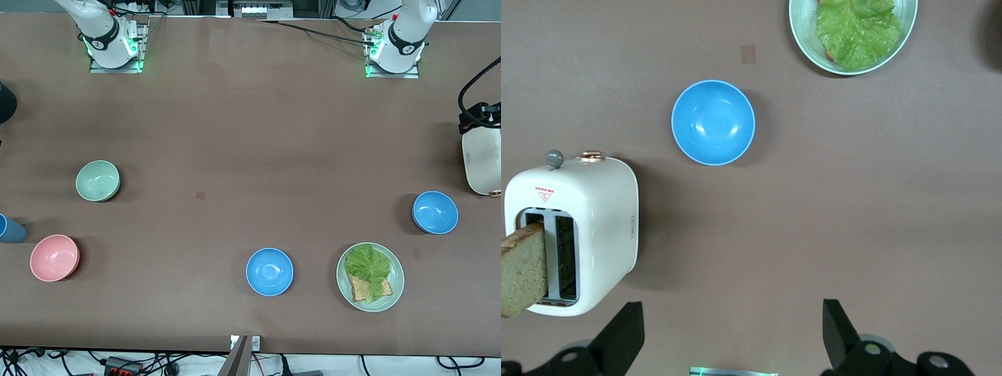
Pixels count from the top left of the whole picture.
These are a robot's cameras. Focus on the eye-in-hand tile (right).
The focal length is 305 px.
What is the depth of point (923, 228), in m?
0.569
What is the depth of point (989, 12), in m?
0.484
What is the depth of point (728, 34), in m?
0.505
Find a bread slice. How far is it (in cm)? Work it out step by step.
Pixel: (520, 270)
Edges: (524, 227), (524, 309)
Span in pixels = 309 - 227 = 82 px
True span: about 11.2 cm
Depth = focal length * true span / span in pixels = 305 * 11.2 / 82 = 41.7 cm
